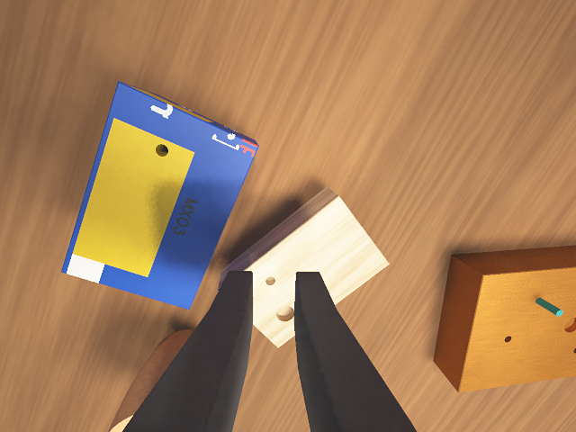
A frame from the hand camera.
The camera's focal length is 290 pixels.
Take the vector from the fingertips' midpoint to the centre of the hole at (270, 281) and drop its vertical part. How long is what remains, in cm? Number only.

1.9

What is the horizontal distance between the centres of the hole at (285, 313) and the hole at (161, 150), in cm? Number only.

10.9

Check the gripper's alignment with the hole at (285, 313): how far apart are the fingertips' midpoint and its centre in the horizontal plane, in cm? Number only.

4.2

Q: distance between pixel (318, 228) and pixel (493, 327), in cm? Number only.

13.9

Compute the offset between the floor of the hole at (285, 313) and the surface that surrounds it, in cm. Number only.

0.6

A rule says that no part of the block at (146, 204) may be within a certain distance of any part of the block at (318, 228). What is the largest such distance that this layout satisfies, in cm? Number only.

1.2

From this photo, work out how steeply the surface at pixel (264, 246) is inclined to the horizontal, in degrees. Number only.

90

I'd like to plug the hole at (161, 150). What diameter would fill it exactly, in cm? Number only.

0.5

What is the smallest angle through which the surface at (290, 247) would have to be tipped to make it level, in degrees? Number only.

0

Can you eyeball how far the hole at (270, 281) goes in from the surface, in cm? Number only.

0.6

